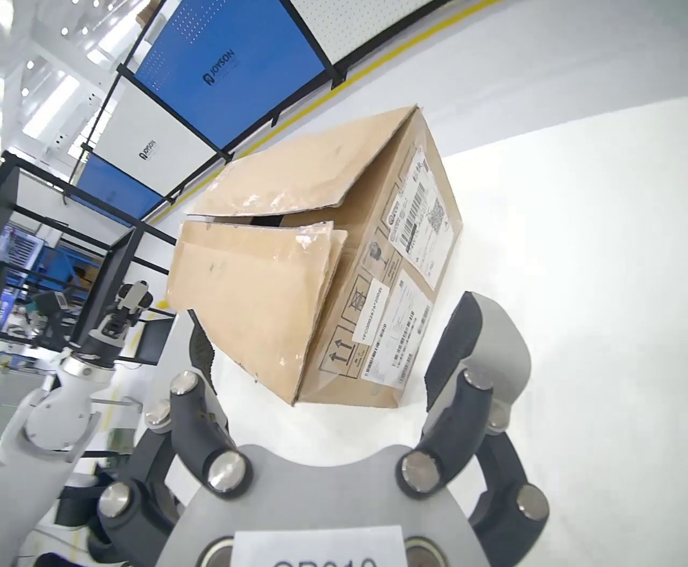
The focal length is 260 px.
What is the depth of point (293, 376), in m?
0.173
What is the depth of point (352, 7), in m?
1.573
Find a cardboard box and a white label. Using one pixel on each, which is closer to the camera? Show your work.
Cardboard box: at (368, 251), depth: about 19.5 cm
White label: at (405, 321), depth: about 26.1 cm
Depths: 19.5 < 26.1
Closer to the camera: cardboard box
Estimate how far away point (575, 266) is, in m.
0.234
